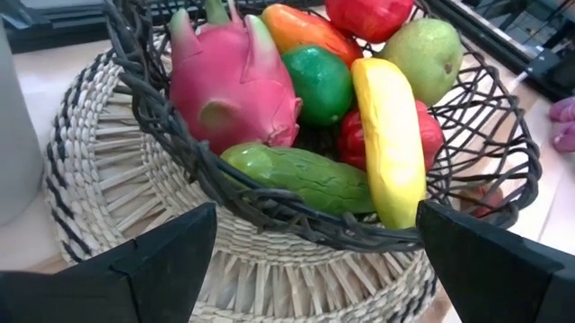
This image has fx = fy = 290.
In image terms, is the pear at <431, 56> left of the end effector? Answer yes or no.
no

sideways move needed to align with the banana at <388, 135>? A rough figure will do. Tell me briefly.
For the banana at <388, 135>: 0.05 m to the right.

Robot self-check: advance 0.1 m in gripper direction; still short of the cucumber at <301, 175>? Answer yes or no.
no

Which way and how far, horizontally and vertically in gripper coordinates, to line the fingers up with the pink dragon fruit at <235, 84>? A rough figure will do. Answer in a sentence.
To center the pink dragon fruit at <235, 84> on the tool axis, the gripper moves 0.04 m to the left and 0.04 m up.

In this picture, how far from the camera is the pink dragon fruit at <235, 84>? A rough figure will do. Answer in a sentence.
I'd estimate 0.17 m.

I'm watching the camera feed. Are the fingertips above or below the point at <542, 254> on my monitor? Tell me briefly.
The fingertips appear above the point at <542, 254> in the picture.

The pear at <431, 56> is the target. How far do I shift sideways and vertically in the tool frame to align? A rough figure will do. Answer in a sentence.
To line the gripper up with the pear at <431, 56> in its own frame, it should move 0.12 m to the right and 0.06 m up.

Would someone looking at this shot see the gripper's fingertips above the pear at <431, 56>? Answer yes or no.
No.

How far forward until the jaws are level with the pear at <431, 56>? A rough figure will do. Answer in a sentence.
That'd be 0.18 m.

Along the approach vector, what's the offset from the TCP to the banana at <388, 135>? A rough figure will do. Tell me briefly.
Around 0.09 m to go.

